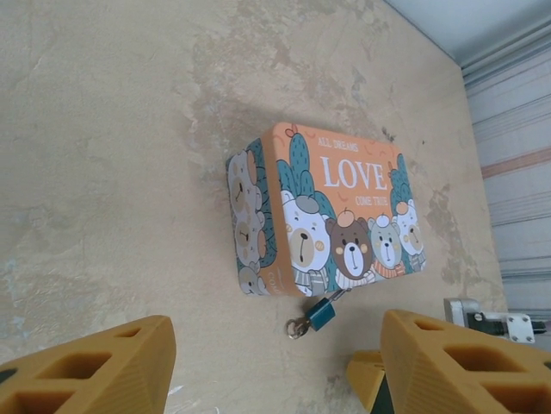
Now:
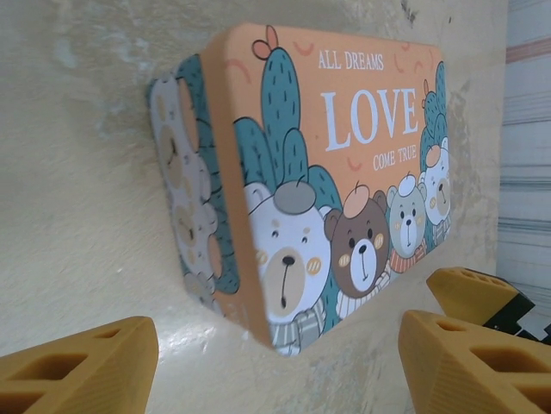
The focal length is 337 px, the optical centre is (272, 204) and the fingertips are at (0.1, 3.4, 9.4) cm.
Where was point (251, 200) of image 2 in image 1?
[284, 198]
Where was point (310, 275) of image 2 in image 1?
[317, 250]
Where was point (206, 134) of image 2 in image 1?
[261, 173]
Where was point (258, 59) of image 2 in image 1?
[288, 136]
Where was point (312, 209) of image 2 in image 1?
[317, 213]
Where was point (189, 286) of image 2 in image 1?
[242, 278]
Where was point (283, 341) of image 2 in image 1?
[301, 282]
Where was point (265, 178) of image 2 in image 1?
[291, 190]
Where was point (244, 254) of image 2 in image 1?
[279, 229]
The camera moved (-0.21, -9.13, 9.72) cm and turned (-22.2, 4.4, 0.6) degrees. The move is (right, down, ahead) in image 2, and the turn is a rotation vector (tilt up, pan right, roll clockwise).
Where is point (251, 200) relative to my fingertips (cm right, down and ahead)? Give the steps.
In image 1: (284, 198)
Lens distortion: small
With the camera's turn undone = (284, 198) rotated by (22.2, -4.4, -0.6) degrees = (257, 59)
Disparity in y = 59 - 200 = -141 px
Pixels from centre = 59 - 204 = -145 px
Depth = (focal length * move down - pixels from centre * move ahead) / disparity = (337 * (-9.13) - (-145) * 9.72) / (-141) = (-3076.81 - (-1409.4)) / (-141) = -1667.41 / (-141) = 11.8 cm
Right of the camera = (x - centre x) * depth / focal length = (251 - 272) * 11.8 / 337 = -0.7 cm
Down from the camera = (y - centre y) * depth / focal length = (200 - 204) * 11.8 / 337 = -0.1 cm
From the fingertips = (right, down, depth) - fingertips = (-0.7, -0.1, 11.8) - (0.1, 3.4, 9.4) = (-0.8, -3.5, 2.4) cm
Between the fingers? no
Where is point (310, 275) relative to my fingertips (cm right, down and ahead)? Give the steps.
In image 1: (317, 250)
Lens distortion: small
With the camera's turn undone = (317, 250) rotated by (22.2, -4.4, -0.6) degrees = (291, 117)
Disparity in y = 117 - 275 = -158 px
Pixels from centre = 117 - 204 = -87 px
Depth = (focal length * move down - pixels from centre * move ahead) / disparity = (337 * (-9.13) - (-87) * 9.72) / (-158) = (-3076.81 - (-845.64)) / (-158) = -2231.17 / (-158) = 14.1 cm
Right of the camera = (x - centre x) * depth / focal length = (310 - 272) * 14.1 / 337 = 1.6 cm
Down from the camera = (y - centre y) * depth / focal length = (275 - 204) * 14.1 / 337 = 3.0 cm
From the fingertips = (right, down, depth) - fingertips = (1.6, 3.0, 14.1) - (0.1, 3.4, 9.4) = (1.5, -0.4, 4.7) cm
Between the fingers? no
